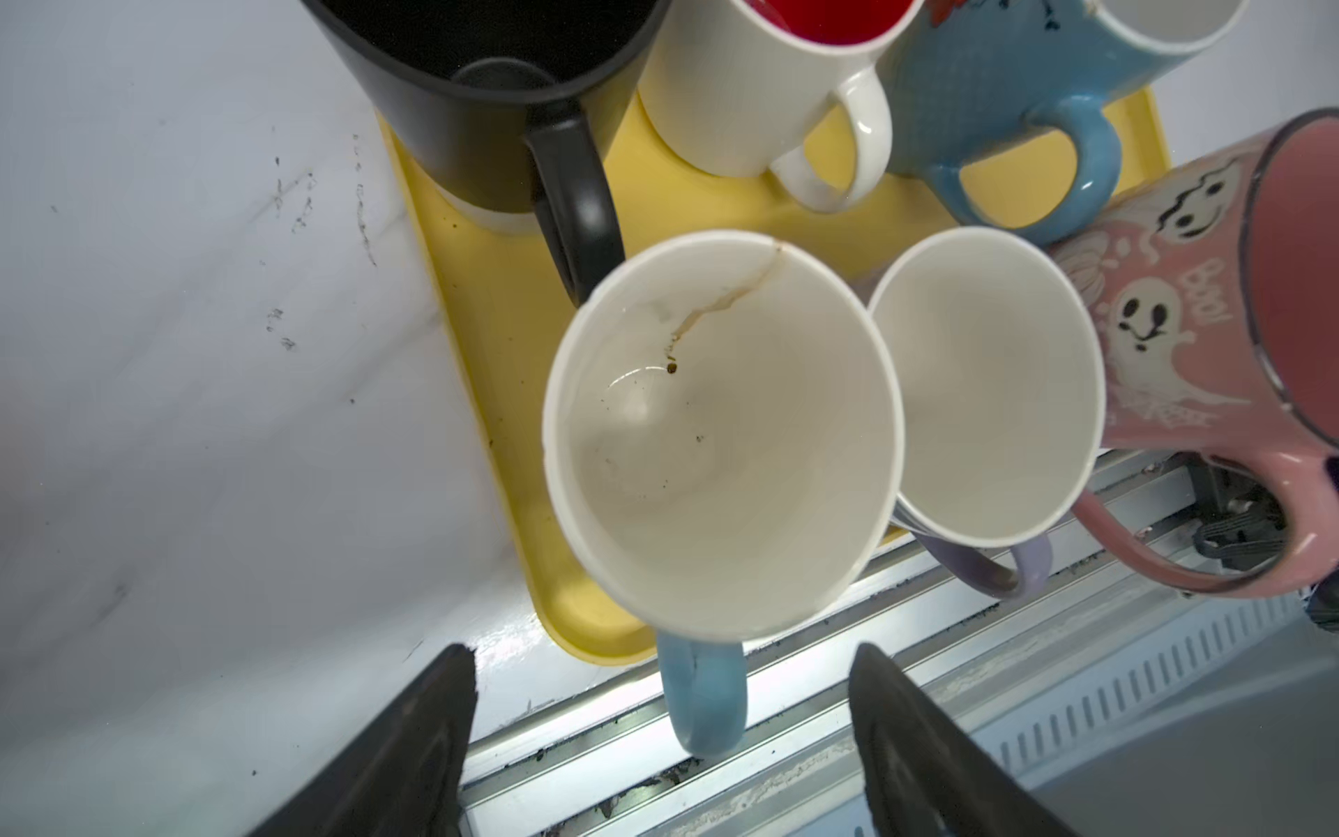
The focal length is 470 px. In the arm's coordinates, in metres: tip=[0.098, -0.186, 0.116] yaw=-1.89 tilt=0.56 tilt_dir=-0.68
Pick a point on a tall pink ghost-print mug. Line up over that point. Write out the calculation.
Tall pink ghost-print mug: pixel (1196, 326)
Going straight down, the gripper lands at: (603, 552)
Error right in the image: about 0.149 m
Error up in the image: about 0.072 m
Image right, in the arm's axes = (cos(yaw), sin(yaw)) = (cos(-1.89), sin(-1.89)) = (-0.314, -0.949)
Image up, in the arm's axes = (-sin(yaw), cos(yaw)) = (0.949, -0.314)
Move = error right * image right + error up * image up = 0.149 * (-0.314, -0.949) + 0.072 * (0.949, -0.314) = (0.022, -0.164) m
Goal = tip + move = (0.098, -0.186) + (0.022, -0.164) = (0.120, -0.350) m
Distance to move = sqrt(0.022^2 + (-0.164)^2) = 0.165 m
Lined up to begin with (within 0.02 m)? 0.165 >= 0.02, so no
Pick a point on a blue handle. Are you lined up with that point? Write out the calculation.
Blue handle: pixel (706, 698)
Going straight down, the gripper lands at: (603, 552)
Error right in the image: about 0.014 m
Error up in the image: about -0.010 m
Image right, in the arm's axes = (cos(yaw), sin(yaw)) = (cos(-1.89), sin(-1.89)) = (-0.314, -0.949)
Image up, in the arm's axes = (-sin(yaw), cos(yaw)) = (0.949, -0.314)
Move = error right * image right + error up * image up = 0.014 * (-0.314, -0.949) + (-0.010) * (0.949, -0.314) = (-0.014, -0.010) m
Goal = tip + move = (0.098, -0.186) + (-0.014, -0.010) = (0.084, -0.196) m
Distance to move = sqrt((-0.014)^2 + (-0.010)^2) = 0.017 m
Lined up (within 0.02 m)? 0.017 < 0.02, so yes
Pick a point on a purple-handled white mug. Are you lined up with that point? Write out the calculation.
Purple-handled white mug: pixel (985, 391)
Going straight down, the gripper lands at: (603, 552)
Error right in the image: about 0.134 m
Error up in the image: about 0.060 m
Image right, in the arm's axes = (cos(yaw), sin(yaw)) = (cos(-1.89), sin(-1.89)) = (-0.314, -0.949)
Image up, in the arm's axes = (-sin(yaw), cos(yaw)) = (0.949, -0.314)
Move = error right * image right + error up * image up = 0.134 * (-0.314, -0.949) + 0.060 * (0.949, -0.314) = (0.015, -0.146) m
Goal = tip + move = (0.098, -0.186) + (0.015, -0.146) = (0.113, -0.332) m
Distance to move = sqrt(0.015^2 + (-0.146)^2) = 0.147 m
Lined up (within 0.02 m)? 0.147 >= 0.02, so no
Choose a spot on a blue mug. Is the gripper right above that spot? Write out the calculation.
Blue mug: pixel (1015, 72)
Going straight down, the gripper lands at: (603, 552)
Error right in the image: about 0.125 m
Error up in the image: about 0.156 m
Image right, in the arm's axes = (cos(yaw), sin(yaw)) = (cos(-1.89), sin(-1.89)) = (-0.314, -0.949)
Image up, in the arm's axes = (-sin(yaw), cos(yaw)) = (0.949, -0.314)
Move = error right * image right + error up * image up = 0.125 * (-0.314, -0.949) + 0.156 * (0.949, -0.314) = (0.109, -0.168) m
Goal = tip + move = (0.098, -0.186) + (0.109, -0.168) = (0.207, -0.354) m
Distance to move = sqrt(0.109^2 + (-0.168)^2) = 0.200 m
Lined up (within 0.02 m)? 0.200 >= 0.02, so no
